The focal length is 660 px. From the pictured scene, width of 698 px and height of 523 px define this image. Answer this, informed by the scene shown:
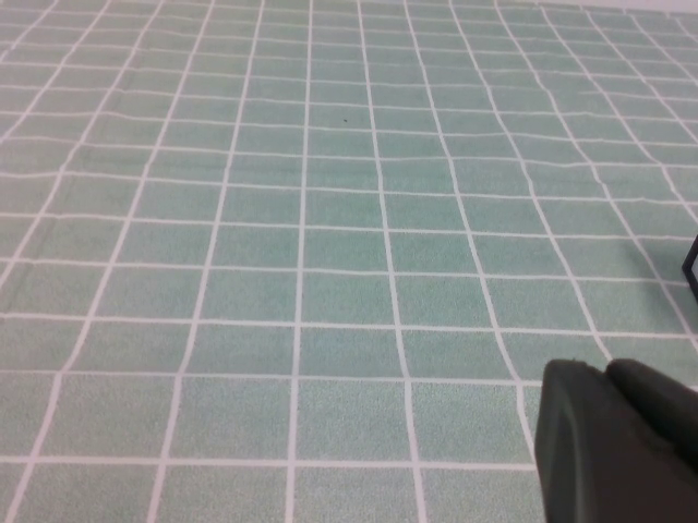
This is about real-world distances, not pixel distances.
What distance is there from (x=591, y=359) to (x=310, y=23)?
437 millimetres

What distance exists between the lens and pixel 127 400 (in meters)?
0.27

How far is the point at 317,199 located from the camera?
392 mm

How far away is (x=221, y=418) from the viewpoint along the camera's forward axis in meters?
0.26

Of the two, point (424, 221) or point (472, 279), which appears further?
point (424, 221)

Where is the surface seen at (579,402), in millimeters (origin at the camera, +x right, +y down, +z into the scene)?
(33, 18, 93)

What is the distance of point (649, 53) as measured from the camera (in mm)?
615

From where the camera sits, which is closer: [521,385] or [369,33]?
[521,385]

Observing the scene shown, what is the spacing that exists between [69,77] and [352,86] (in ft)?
0.69

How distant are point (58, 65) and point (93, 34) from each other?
6.7 cm

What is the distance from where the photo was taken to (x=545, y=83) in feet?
1.79

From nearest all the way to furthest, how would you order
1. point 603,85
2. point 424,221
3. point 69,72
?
point 424,221 < point 69,72 < point 603,85

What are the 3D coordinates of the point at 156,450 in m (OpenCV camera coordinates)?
(-0.071, 0.066, 0.251)

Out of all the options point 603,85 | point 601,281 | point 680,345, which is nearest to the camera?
point 680,345

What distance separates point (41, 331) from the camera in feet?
0.97

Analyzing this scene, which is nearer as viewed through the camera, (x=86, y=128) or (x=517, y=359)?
(x=517, y=359)

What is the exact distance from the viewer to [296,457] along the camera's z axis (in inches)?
9.96

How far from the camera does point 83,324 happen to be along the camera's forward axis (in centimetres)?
30.0

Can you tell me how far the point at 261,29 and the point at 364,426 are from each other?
0.44 m

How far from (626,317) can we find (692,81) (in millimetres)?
348

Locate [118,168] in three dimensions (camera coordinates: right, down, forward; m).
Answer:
(-0.137, -0.066, 0.402)

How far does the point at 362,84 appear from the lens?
0.52 meters

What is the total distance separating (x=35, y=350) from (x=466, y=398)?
7.29 inches
